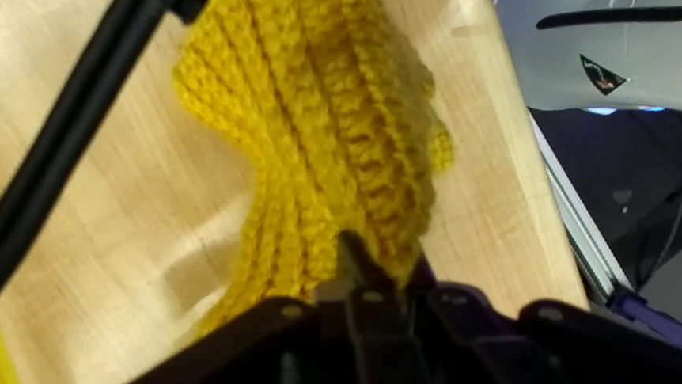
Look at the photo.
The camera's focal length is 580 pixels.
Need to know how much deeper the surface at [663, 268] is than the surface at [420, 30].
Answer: Roughly 13.6 inches
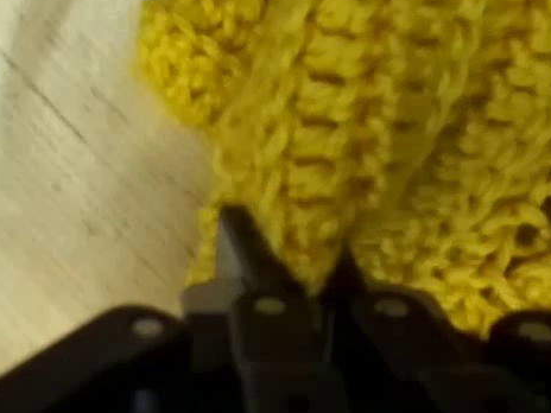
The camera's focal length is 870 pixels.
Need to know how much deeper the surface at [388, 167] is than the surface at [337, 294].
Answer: Roughly 1.0 inches
